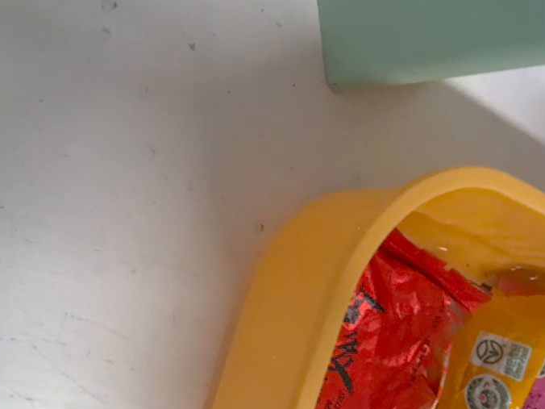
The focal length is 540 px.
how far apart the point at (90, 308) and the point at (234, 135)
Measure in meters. Roughly 0.071 meters in a straight line.
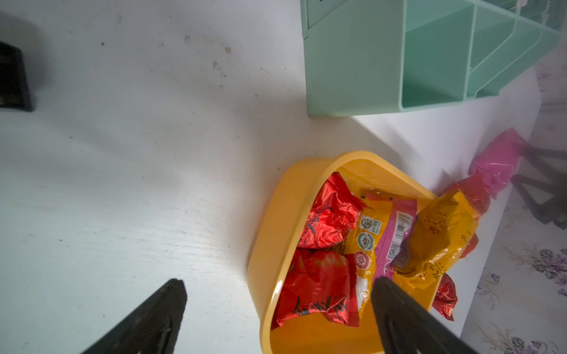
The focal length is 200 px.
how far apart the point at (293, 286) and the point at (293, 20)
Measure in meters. Roughly 0.208 meters in a straight line.
